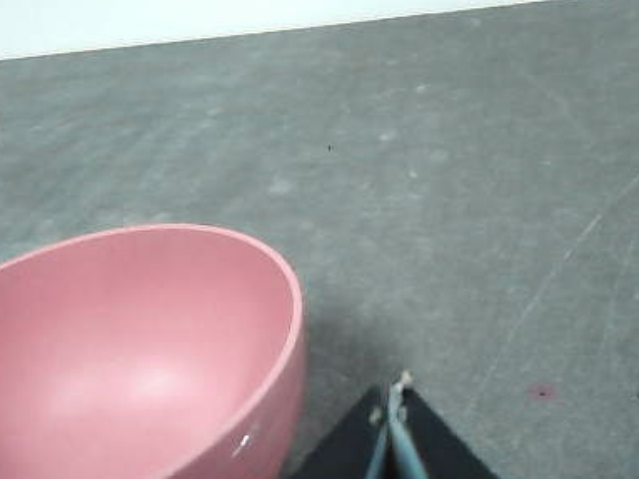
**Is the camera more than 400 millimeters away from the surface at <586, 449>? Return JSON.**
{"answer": false}

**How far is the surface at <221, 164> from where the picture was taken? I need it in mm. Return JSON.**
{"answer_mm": 520}

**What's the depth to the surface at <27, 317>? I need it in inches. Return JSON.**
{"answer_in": 11.4}

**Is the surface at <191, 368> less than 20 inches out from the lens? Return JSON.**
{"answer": true}

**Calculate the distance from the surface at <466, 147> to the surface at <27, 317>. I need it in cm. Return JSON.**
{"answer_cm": 28.5}

